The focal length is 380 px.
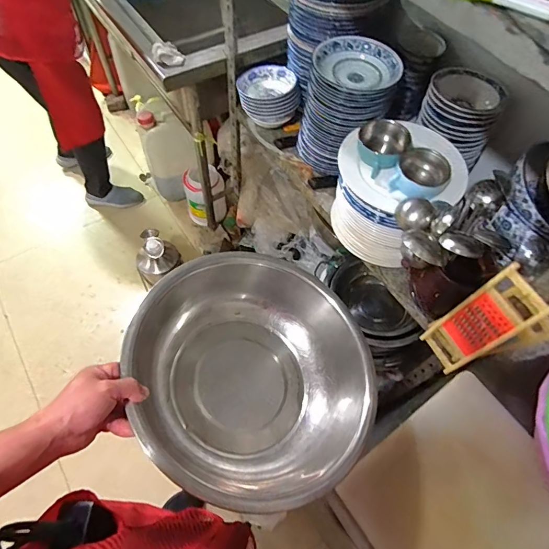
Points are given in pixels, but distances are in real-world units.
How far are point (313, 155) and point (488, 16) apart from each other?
607 mm

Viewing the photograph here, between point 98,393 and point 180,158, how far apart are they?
1516mm

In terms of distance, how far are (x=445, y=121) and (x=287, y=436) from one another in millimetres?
799

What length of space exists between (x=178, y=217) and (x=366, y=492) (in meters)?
1.663

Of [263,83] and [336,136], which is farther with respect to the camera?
[263,83]

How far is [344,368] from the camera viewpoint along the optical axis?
61.1 centimetres

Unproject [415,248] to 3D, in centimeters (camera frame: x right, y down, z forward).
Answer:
(24.6, -4.5, 66.0)

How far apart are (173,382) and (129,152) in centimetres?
205.7

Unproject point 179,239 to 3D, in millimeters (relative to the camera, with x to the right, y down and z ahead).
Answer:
(-488, -180, 1932)

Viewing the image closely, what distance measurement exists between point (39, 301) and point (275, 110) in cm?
134.0

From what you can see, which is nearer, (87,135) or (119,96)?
(87,135)

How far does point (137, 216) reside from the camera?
1.992m

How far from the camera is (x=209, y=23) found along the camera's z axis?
1781mm

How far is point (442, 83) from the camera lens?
35.95 inches

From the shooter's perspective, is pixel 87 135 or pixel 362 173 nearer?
pixel 362 173

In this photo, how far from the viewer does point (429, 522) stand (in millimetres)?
585

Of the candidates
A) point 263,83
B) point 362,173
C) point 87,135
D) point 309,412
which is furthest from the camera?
point 87,135

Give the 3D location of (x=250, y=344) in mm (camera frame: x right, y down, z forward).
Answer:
(-41, 117, 631)

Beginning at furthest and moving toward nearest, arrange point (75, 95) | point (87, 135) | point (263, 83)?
point (87, 135) > point (75, 95) > point (263, 83)

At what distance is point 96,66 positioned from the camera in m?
2.221

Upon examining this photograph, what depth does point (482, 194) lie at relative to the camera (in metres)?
0.762

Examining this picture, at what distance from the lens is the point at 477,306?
0.674 m

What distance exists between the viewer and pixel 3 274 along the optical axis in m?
1.766
